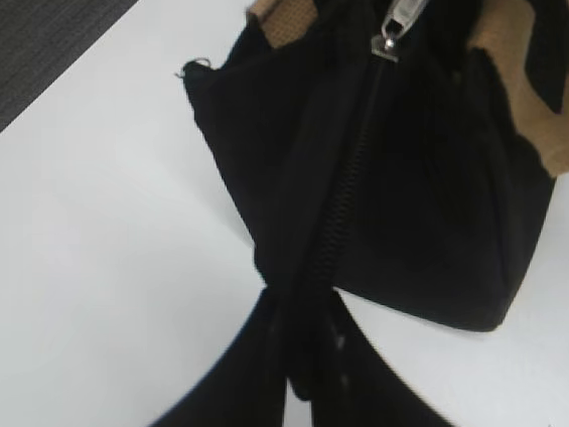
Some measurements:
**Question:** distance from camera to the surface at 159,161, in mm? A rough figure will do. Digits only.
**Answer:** 343

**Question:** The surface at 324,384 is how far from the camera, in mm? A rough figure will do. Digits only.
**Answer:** 82

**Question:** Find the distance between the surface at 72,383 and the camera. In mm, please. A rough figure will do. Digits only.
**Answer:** 310

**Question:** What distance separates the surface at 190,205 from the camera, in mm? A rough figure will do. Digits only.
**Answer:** 327

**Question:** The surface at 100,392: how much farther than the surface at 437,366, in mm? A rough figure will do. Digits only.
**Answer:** 43

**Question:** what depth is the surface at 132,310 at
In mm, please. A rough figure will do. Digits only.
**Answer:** 315

